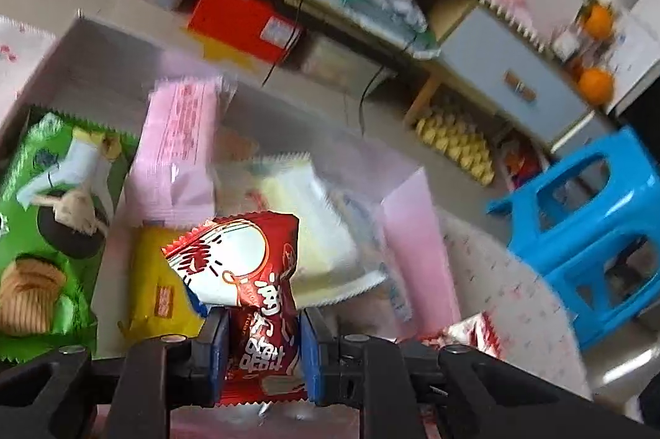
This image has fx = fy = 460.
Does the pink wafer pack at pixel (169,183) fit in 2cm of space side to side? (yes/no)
No
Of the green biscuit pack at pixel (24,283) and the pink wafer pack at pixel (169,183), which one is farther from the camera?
The pink wafer pack
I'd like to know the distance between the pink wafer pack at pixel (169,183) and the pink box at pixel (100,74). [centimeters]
10.7cm
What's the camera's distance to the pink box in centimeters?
25.4cm
